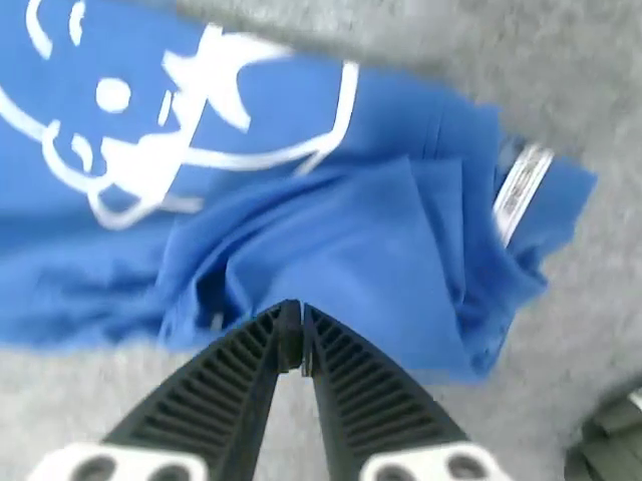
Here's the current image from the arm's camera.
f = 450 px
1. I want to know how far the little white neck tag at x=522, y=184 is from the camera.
17.3 cm
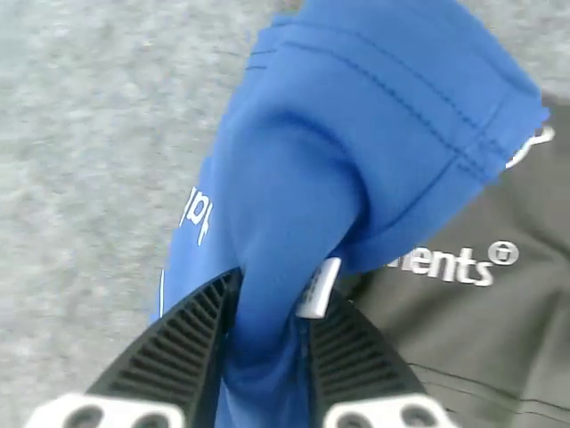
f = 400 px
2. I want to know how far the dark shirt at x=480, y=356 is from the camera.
19.7 cm
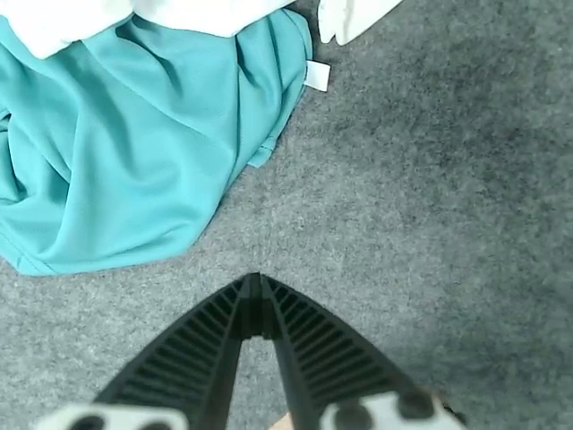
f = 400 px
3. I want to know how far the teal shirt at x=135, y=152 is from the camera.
20.6 cm
